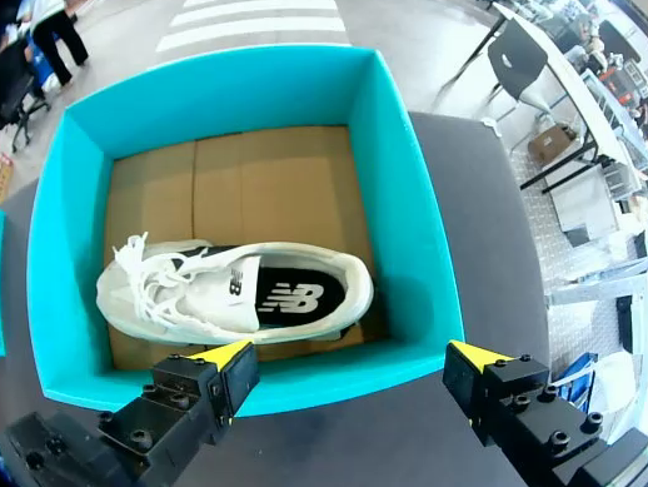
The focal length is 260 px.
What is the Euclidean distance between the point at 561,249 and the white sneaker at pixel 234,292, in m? They're about 2.098 m apart.
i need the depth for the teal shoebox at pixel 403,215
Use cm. I'd estimate 22.6 cm.
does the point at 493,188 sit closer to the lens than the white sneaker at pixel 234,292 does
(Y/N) N
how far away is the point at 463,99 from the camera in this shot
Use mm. The depth is 1508 mm.
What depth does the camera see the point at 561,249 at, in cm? Close to 132.7 cm.
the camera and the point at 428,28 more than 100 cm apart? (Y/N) Y
